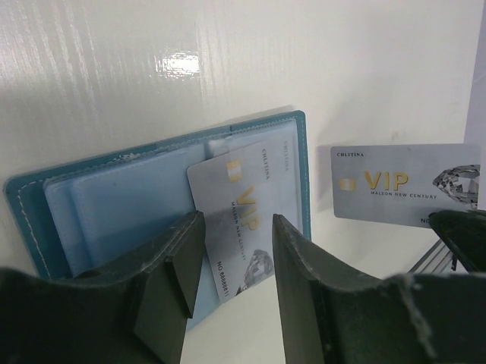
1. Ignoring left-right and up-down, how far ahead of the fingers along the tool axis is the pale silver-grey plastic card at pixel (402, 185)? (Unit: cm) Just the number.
3.7
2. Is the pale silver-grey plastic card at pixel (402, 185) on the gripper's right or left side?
right
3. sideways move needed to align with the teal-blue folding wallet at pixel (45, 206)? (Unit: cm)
left by 7.3
